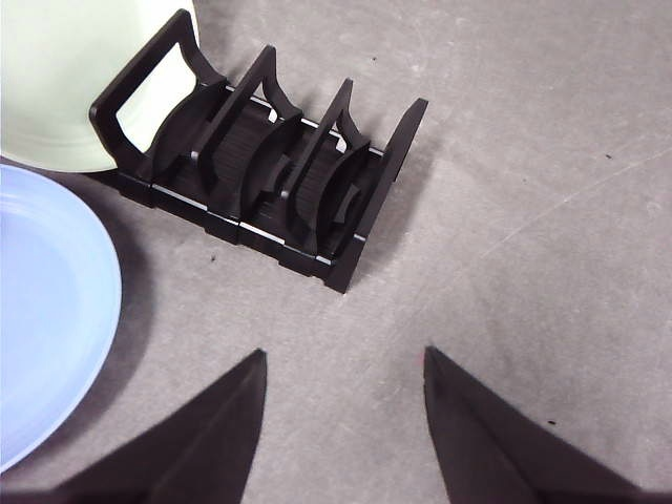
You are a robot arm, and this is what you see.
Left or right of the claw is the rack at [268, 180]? Left, that's it.
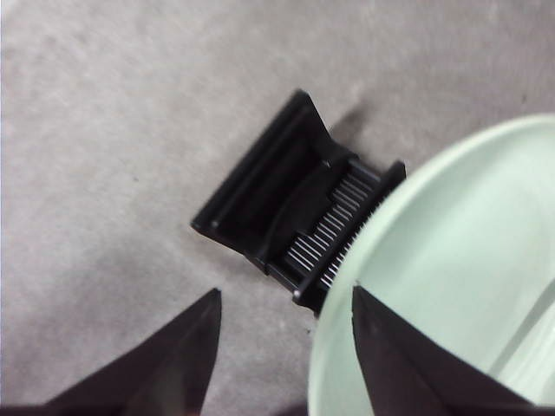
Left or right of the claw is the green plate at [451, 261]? Right, that's it.
